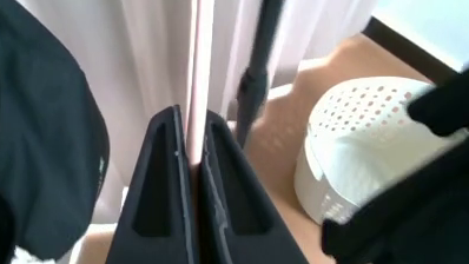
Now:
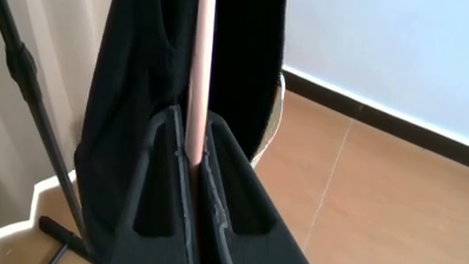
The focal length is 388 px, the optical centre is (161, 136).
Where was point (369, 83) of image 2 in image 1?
out of view
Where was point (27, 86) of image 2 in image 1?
[248, 108]
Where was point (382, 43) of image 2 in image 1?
out of view
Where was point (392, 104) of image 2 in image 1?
out of view
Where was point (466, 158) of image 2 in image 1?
out of view
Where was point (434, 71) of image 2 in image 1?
out of view
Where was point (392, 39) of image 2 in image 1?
out of view
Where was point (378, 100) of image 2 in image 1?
out of view
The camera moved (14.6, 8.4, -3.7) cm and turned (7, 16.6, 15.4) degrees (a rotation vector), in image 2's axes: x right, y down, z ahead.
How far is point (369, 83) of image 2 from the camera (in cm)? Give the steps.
Same point in image 1: out of view, so can't triangulate
Depth by eye ≈ 142.3 cm
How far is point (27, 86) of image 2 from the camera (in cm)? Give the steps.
Same point in image 1: (248, 108)
Lens distortion: small
Corrected for the turn = (248, 108) rotated by (-7, -16.6, -15.4) degrees = (131, 149)
Parallax in x = 131 − 27 = 104 px
Pixels from centre = 131 − 161 = -30 px
Depth = (focal length × move right − pixels from centre × move ahead) ÷ parallax = (388 × 14.6 − (-30) × (-3.7)) ÷ 104 = (5664.8 − 111) ÷ 104 = 5553.8 ÷ 104 = 53.4 cm
